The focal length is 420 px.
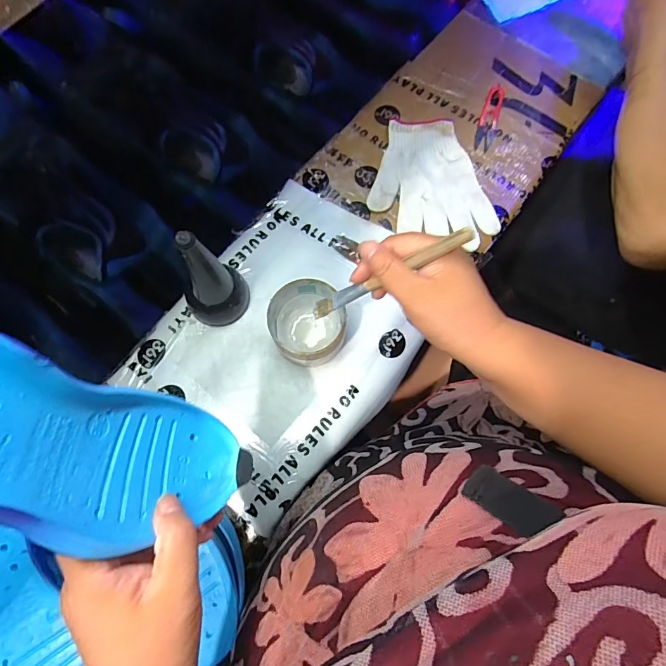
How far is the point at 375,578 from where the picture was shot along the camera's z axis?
25.2 centimetres

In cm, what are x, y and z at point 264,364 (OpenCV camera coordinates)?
(-7.7, 3.6, 47.3)

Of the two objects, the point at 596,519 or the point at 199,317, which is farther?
the point at 199,317

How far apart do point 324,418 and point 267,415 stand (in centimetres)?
6.3

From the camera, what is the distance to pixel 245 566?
41.3 cm

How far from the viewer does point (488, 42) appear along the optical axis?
61.6 cm

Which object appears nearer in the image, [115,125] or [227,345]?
[227,345]

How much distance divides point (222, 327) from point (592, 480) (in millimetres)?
378

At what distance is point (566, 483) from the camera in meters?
0.28

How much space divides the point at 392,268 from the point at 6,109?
2.338 feet

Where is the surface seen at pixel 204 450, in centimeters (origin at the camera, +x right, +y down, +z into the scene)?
(-8.9, 8.1, 28.9)

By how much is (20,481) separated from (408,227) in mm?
450

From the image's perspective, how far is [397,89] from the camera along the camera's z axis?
583 millimetres

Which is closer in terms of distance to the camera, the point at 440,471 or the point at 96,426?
the point at 96,426

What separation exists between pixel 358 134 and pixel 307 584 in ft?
1.71

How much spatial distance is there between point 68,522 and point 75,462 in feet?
0.09

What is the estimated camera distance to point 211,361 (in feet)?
1.55

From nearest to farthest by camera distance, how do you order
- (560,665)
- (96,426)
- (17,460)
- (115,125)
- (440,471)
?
1. (560,665)
2. (17,460)
3. (96,426)
4. (440,471)
5. (115,125)

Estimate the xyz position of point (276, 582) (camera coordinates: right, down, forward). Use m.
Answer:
(-0.041, 0.181, 0.305)

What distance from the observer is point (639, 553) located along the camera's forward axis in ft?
0.58

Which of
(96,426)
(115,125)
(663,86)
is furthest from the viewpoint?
(115,125)

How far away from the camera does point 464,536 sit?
25.3 cm

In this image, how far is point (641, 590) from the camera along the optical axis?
0.16m
